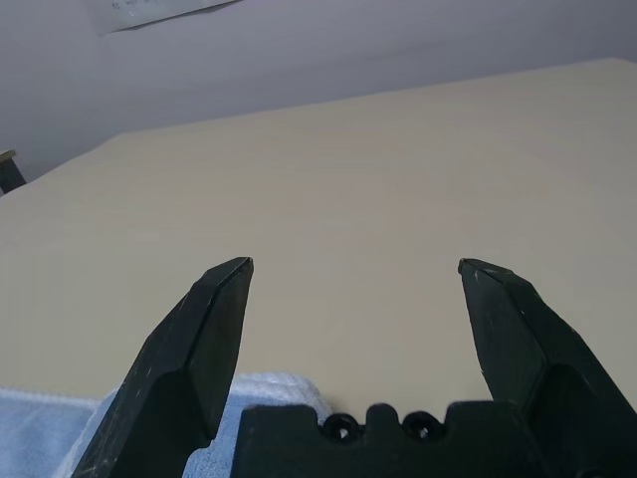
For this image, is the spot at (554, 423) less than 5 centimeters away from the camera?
no
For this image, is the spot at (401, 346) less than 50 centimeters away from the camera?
yes
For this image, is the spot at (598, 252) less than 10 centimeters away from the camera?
no
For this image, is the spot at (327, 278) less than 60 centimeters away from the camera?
yes
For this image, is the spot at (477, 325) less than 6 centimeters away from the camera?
no
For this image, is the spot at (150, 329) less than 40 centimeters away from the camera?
yes
